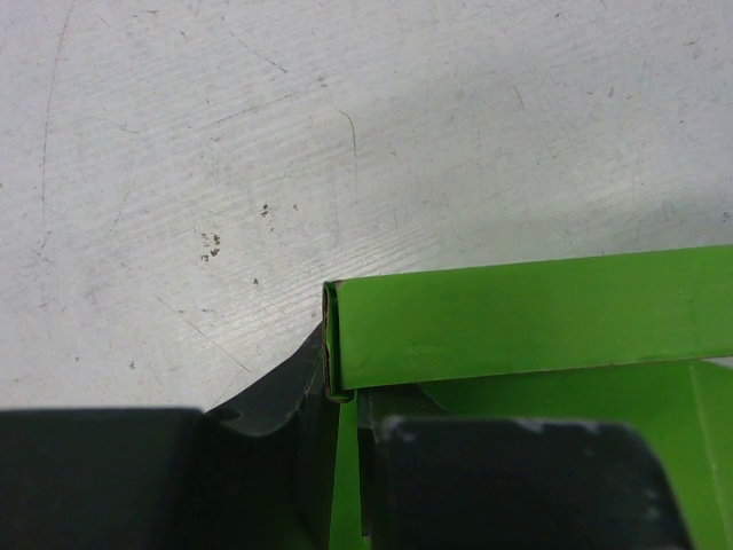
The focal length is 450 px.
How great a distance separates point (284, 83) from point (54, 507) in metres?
0.18

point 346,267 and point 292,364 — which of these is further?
point 346,267

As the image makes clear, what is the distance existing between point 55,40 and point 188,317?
135 mm

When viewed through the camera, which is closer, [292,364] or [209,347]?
[292,364]

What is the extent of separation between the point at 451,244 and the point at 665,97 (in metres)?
0.10

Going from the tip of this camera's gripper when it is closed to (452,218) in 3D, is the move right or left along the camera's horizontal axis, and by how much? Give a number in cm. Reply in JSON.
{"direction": "right", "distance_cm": 3.9}

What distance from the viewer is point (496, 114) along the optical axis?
17.8cm

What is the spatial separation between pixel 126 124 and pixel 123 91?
1.5 cm

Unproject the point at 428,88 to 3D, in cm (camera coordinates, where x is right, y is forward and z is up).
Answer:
(2.6, 18.0, 7.7)

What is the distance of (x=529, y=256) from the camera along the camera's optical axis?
0.562 feet

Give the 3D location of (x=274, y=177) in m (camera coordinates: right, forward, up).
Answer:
(-0.036, 0.180, 0.041)

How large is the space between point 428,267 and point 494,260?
2.5 centimetres

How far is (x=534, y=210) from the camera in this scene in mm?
173

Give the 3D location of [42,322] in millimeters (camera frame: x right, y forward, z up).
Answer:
(-130, 180, -17)

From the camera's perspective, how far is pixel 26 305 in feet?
0.59

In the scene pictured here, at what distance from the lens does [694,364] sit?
16.6cm

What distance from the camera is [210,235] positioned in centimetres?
17.9

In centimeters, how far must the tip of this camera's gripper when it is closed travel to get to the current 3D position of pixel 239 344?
5.0

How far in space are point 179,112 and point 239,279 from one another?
0.07 metres

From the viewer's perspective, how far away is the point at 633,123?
17.4 cm

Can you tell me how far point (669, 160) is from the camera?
172mm

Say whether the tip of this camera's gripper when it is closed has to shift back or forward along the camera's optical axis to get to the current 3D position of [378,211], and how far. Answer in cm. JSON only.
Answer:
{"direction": "forward", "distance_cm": 2.7}

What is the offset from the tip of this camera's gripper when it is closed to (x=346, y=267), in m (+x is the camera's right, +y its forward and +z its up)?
(-0.002, 0.025, 0.022)

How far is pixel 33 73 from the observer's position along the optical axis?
191 millimetres

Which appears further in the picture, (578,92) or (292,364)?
(578,92)
